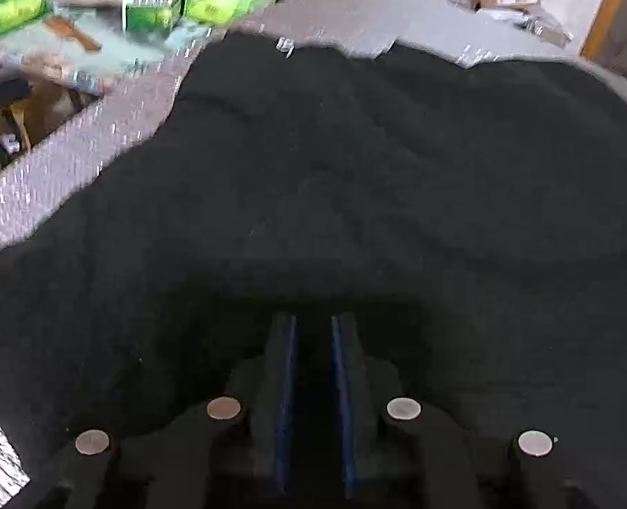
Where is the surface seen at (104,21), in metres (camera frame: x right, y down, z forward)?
(-0.361, -0.386, 0.583)

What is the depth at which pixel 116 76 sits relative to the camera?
1.561 feet

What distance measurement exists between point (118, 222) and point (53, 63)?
538 millimetres

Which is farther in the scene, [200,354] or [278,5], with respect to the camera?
[278,5]

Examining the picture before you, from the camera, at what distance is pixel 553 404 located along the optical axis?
0.432 feet

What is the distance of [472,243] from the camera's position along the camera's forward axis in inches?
6.32

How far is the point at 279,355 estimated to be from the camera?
9.8 cm

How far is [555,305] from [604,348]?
32 mm

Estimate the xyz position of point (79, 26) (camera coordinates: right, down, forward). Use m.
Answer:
(-0.399, -0.373, 0.564)

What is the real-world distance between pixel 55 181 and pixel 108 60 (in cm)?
43.3

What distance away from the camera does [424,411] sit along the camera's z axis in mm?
78

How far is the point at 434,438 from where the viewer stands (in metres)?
0.07

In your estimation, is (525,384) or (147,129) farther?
(147,129)

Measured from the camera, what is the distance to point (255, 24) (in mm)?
333

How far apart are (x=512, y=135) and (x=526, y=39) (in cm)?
40.6

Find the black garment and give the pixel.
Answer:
[390,198]

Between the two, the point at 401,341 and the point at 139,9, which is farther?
the point at 139,9

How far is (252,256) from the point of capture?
135mm
